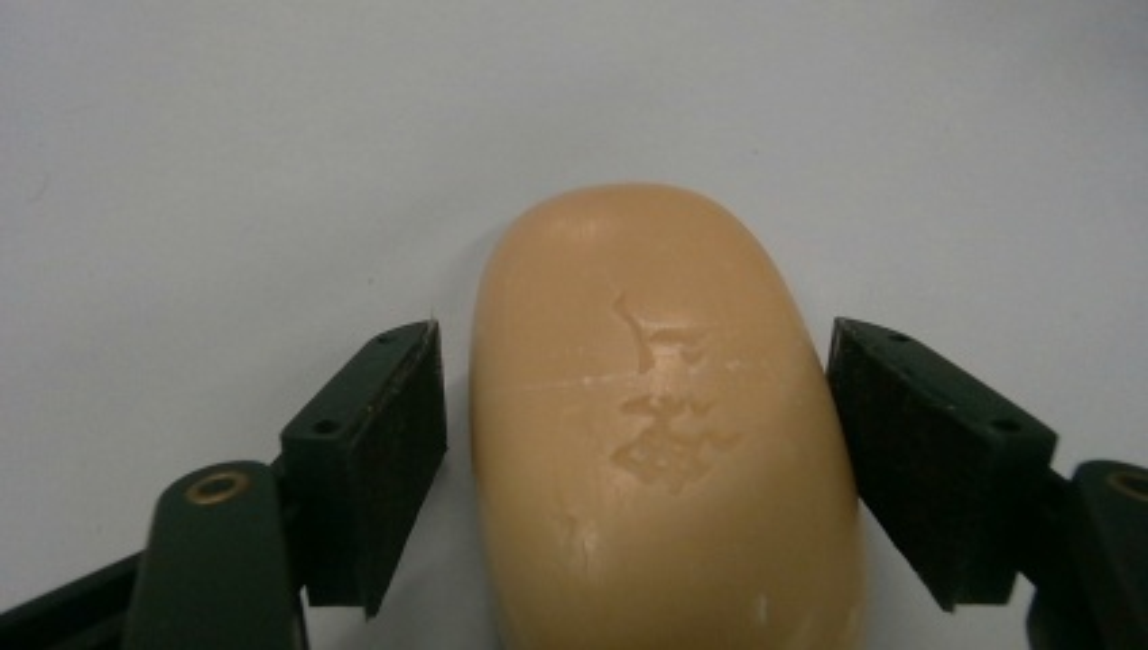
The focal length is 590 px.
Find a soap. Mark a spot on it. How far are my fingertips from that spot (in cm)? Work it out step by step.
Where the fingertips would meet: pixel (624, 364), depth ≈ 11.4 cm
Soap: pixel (664, 478), depth ≈ 7.0 cm
Ahead = object depth - fingertip depth = 7.0 - 11.4 = -4.4 cm
Right of the fingertips ≈ 0.1 cm
Down from the fingertips ≈ 1.1 cm
Straight-line distance = sqrt(ahead^2 + right^2 + down^2) = sqrt((-4.4)^2 + 0.1^2 + 1.1^2) = 4.5 cm
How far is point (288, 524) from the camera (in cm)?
6.1
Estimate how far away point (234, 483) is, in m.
0.06
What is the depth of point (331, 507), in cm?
6.4
